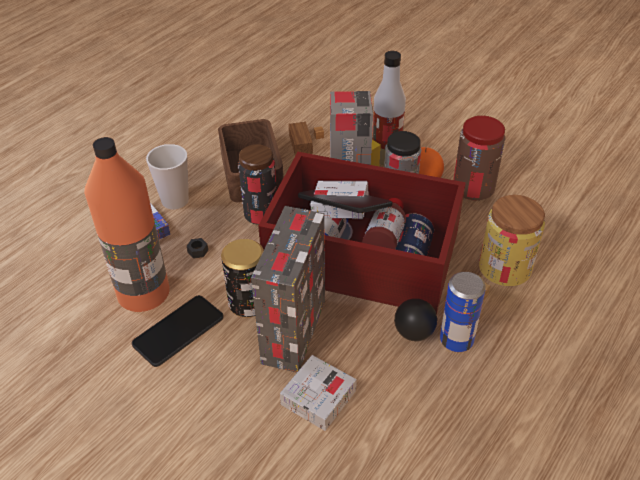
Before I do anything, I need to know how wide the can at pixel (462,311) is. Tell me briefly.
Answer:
About 0.05 meters.
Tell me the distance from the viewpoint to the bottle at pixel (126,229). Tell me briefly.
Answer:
Looks like 1.09 meters.
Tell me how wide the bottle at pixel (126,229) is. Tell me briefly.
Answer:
Best guess: 0.08 meters.
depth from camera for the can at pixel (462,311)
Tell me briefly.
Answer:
It's 1.09 meters away.
